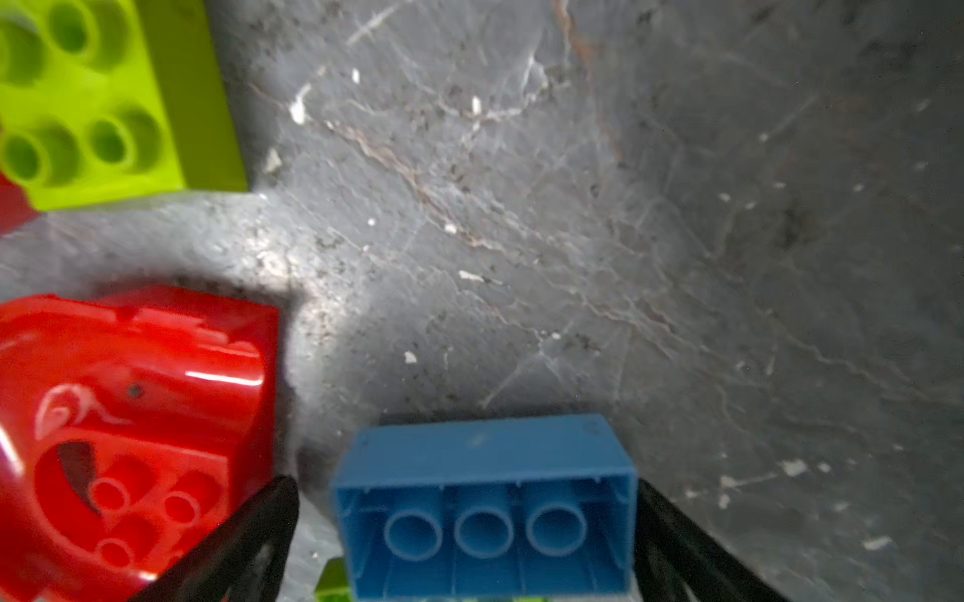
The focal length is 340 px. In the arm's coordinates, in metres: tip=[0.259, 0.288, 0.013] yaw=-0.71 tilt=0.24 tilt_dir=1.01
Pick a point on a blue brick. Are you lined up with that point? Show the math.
Blue brick: at (487, 508)
Spot straight below the gripper: (457, 492)
Gap right in the picture ~ 0.007 m
Gap up in the picture ~ 0.012 m (measured in the arm's xy plane; from this camera angle, the point appears below the landing spot)
Picture right, in the arm's axes = (cos(yaw), sin(yaw)) = (cos(-0.71), sin(-0.71)) = (0.758, -0.652)
Picture up, in the arm's axes = (-sin(yaw), cos(yaw)) = (0.652, 0.758)
Move = gap right * picture right + gap up * picture up = 0.007 * (0.758, -0.652) + 0.012 * (0.652, 0.758) = (0.013, 0.005) m
Goal = tip + move = (0.259, 0.288) + (0.013, 0.005) = (0.272, 0.293) m
Length of the move = sqrt(0.013**2 + 0.005**2) = 0.014 m
Lined up (within 0.02 m)? 0.014 < 0.02, so yes
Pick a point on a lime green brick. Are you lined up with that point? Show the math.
Lime green brick: at (115, 118)
Spot straight below the gripper: (457, 492)
Gap right in the picture ~ -0.057 m
Gap up in the picture ~ 0.086 m
Picture right, in the arm's axes = (cos(yaw), sin(yaw)) = (cos(-0.71), sin(-0.71)) = (0.758, -0.652)
Picture up, in the arm's axes = (-sin(yaw), cos(yaw)) = (0.652, 0.758)
Move = gap right * picture right + gap up * picture up = -0.057 * (0.758, -0.652) + 0.086 * (0.652, 0.758) = (0.013, 0.102) m
Goal = tip + move = (0.259, 0.288) + (0.013, 0.102) = (0.272, 0.390) m
Length of the move = sqrt(0.013**2 + 0.102**2) = 0.103 m
Lined up (within 0.02 m)? 0.103 >= 0.02, so no
